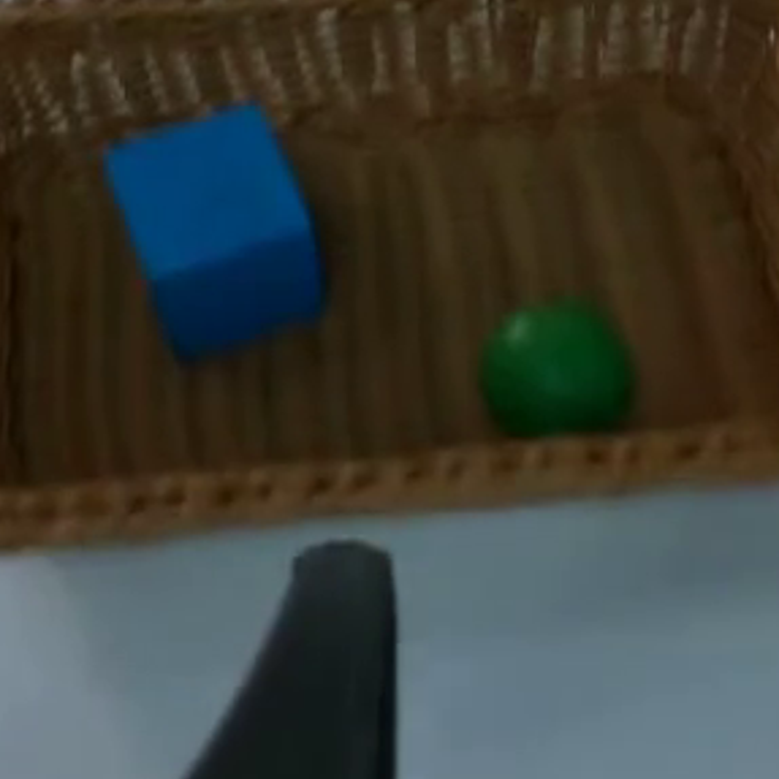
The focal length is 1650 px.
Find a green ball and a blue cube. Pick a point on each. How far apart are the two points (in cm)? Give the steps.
Green ball: at (557, 370), depth ≈ 46.1 cm
Blue cube: at (215, 223), depth ≈ 47.5 cm
Gap in the image plane ≈ 10.5 cm
Depth gap = 47.5 - 46.1 = 1.4 cm
Straight-line distance = √(gap in the image plane² + depth gap²) = √(10.5² + 1.4²) = 10.6 cm
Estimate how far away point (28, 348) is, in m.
0.520
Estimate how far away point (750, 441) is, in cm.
43.2
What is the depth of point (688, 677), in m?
0.463
